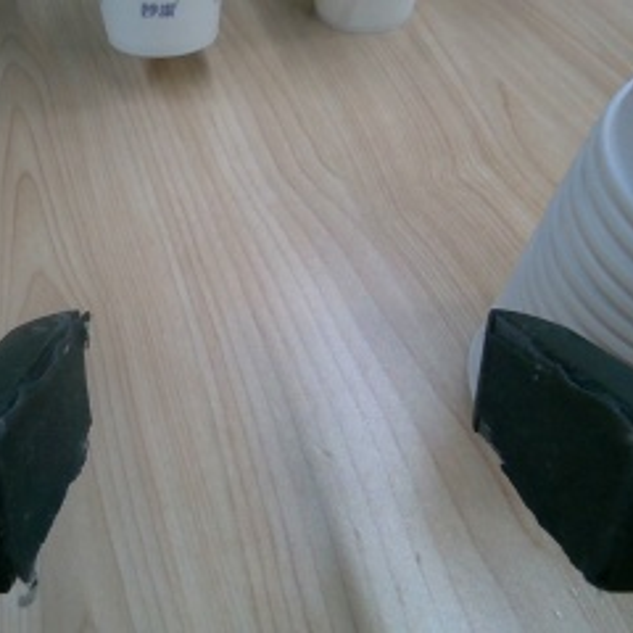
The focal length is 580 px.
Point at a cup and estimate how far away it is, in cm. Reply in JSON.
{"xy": [154, 27], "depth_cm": 25.2}
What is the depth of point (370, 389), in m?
0.19
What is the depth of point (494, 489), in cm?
17.1
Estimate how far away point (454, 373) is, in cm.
19.2
